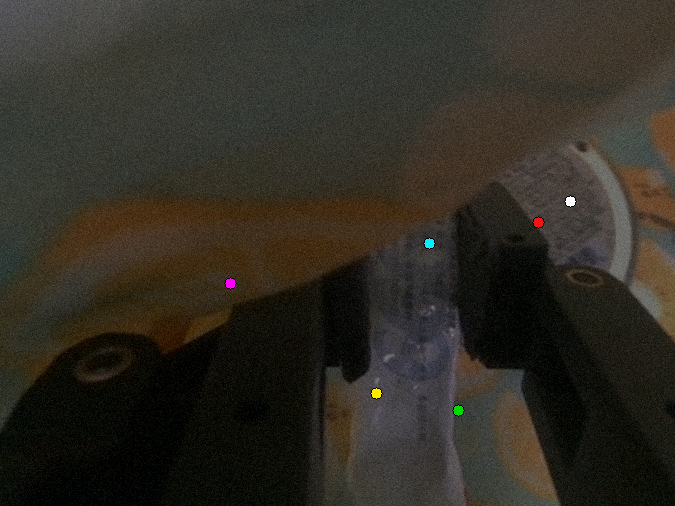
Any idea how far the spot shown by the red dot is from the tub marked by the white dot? Roughly 0.012 m.
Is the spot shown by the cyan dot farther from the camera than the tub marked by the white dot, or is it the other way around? The tub marked by the white dot.
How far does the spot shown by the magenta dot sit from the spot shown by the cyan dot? Roughly 0.041 m.
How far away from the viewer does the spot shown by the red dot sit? Roughly 0.118 m.
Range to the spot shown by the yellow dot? Roughly 0.098 m.
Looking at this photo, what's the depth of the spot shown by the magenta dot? Roughly 0.081 m.
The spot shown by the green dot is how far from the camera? Roughly 0.130 m.
